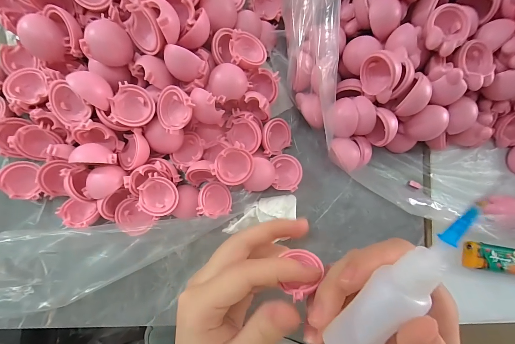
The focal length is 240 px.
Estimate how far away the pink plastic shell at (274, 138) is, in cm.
20.1
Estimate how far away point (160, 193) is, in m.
0.179
